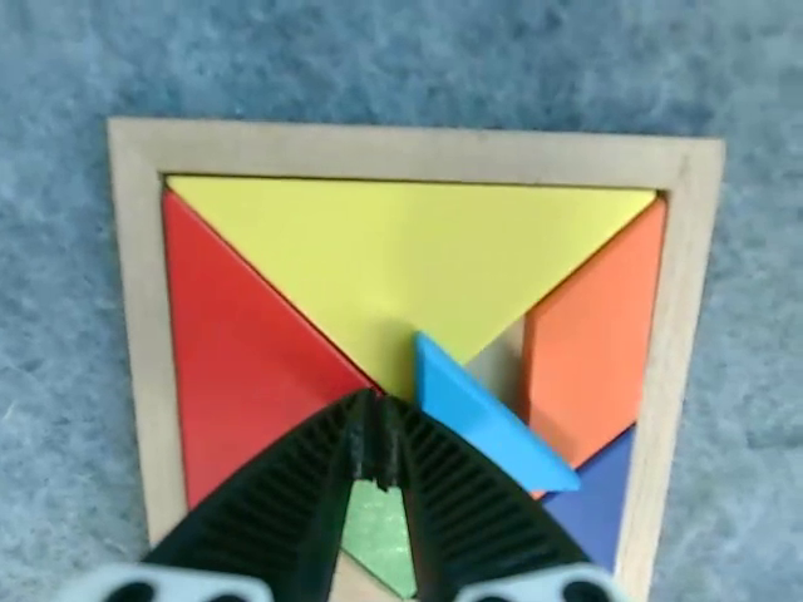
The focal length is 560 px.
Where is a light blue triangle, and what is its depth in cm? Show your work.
Position in the image: (453, 398)
Endpoints: (416, 365), (555, 491)
Size in pixels = sqrt((555 - 416)^2 + (491 - 365)^2) = 188 px
Physical size ≈ 4.0 cm
Distance = focal length * physical size / size in pixels = 560 * 4.0 / 188 = 11.9 cm
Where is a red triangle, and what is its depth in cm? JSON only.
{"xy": [257, 370], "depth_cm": 12.0}
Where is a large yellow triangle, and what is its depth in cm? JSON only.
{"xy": [380, 262], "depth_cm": 11.5}
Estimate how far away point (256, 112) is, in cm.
11.6
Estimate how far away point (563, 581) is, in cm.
7.6
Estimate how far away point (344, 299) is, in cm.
11.7
